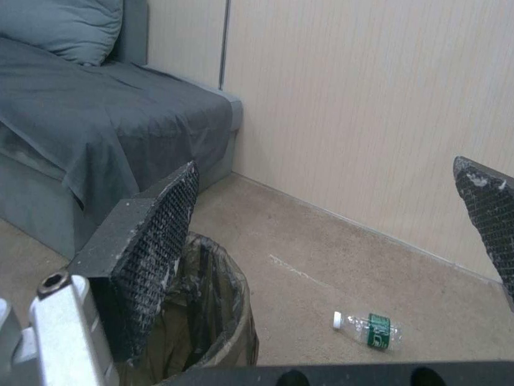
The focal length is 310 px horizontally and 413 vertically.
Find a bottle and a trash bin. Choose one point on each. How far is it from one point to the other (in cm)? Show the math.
Bottle: pixel (373, 330), depth ≈ 79.1 cm
Trash bin: pixel (203, 327), depth ≈ 53.0 cm
Difference in the image plane ≈ 37.8 cm
Depth difference = 79.1 - 53.0 = 26.1 cm
Distance = sqrt(difference in the image plane^2 + depth difference^2) = sqrt(37.8^2 + 26.1^2) = 45.9 cm
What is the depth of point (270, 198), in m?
1.39
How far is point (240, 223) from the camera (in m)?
1.16
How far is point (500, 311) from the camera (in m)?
1.06
